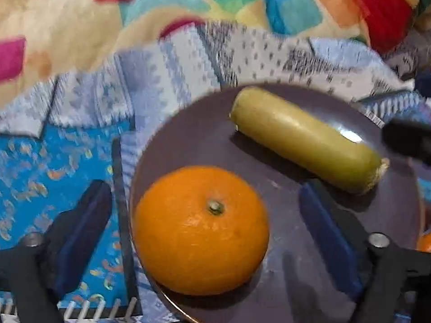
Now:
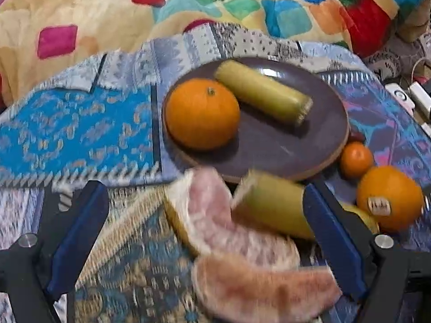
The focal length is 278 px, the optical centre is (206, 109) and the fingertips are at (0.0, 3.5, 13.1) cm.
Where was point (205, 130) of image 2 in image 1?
[210, 271]
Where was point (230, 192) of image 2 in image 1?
out of view
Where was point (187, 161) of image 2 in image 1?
[181, 313]
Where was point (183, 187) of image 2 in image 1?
out of view
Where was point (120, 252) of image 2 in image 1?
out of view
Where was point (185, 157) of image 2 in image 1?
[176, 307]
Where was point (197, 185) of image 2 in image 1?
out of view
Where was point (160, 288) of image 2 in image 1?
out of view
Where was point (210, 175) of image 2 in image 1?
out of view
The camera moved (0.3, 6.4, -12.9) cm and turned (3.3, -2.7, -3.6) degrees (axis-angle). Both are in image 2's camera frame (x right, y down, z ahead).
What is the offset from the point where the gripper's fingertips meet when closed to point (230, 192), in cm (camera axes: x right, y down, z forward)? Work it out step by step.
In image 1: out of view, so can't triangulate
Depth: about 20.9 cm
Right of the camera: about 1.8 cm
Down from the camera: about 6.4 cm
From the fingertips = (right, down, depth) - fingertips = (1.8, 6.4, 20.9) - (0.0, 3.5, 13.1) = (1.8, 2.9, 7.8) cm
Between the fingers? no
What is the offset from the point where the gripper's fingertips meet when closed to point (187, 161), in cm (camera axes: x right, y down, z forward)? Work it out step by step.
In image 1: (181, 313)
Lens distortion: too large to triangulate
Depth: about 23.4 cm
Right of the camera = (x - centre x) * depth / focal length = (187 - 206) * 23.4 / 278 = -1.6 cm
Down from the camera = (y - centre y) * depth / focal length = (161 - 109) * 23.4 / 278 = 4.4 cm
From the fingertips = (right, down, depth) - fingertips = (-1.6, 4.4, 23.4) - (0.0, 3.5, 13.1) = (-1.6, 0.9, 10.3) cm
Between the fingers? no
